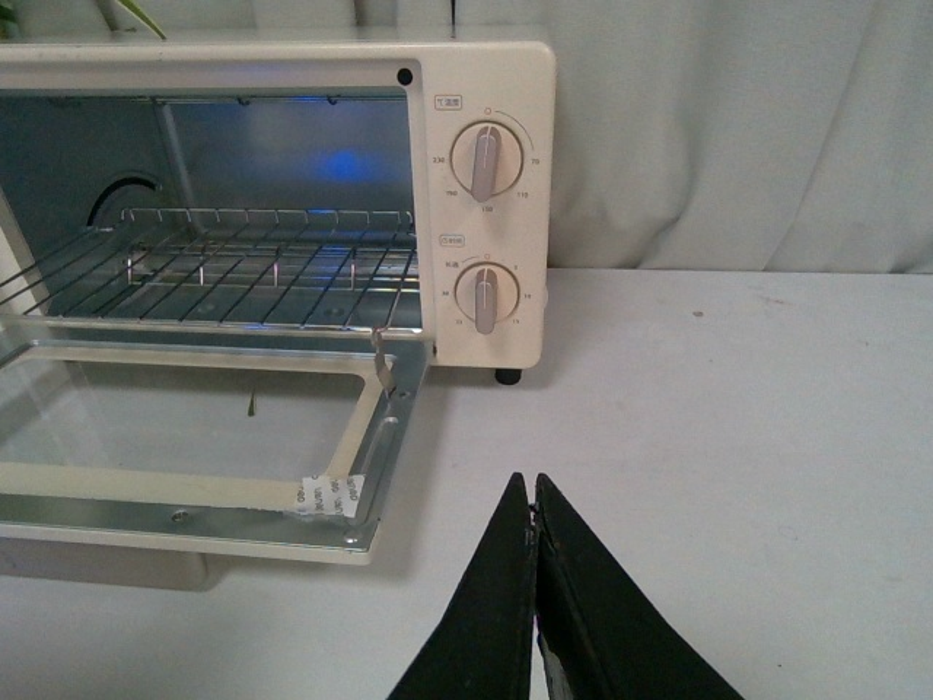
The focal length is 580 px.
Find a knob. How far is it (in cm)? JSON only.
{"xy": [487, 149], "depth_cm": 28.0}
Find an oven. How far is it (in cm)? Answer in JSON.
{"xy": [257, 229], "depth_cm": 52.3}
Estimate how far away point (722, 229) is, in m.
0.520
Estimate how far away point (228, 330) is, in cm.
36.0
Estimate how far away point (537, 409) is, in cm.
37.0
